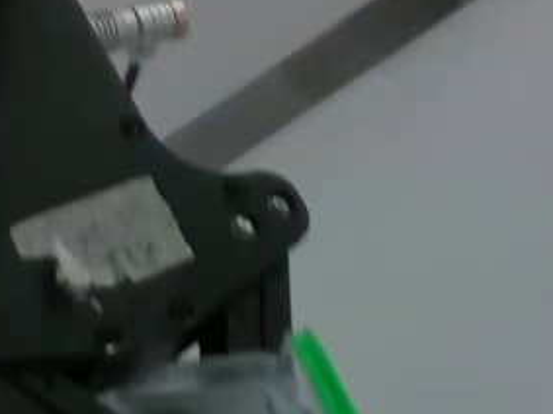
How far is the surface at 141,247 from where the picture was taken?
13.5 cm
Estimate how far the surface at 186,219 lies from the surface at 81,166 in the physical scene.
1.4 cm
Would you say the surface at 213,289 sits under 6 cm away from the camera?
No
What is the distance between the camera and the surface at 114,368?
13.0 cm
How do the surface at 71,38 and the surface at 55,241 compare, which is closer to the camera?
The surface at 55,241
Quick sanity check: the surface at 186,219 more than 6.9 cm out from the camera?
Yes
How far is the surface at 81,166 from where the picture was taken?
14.0 cm
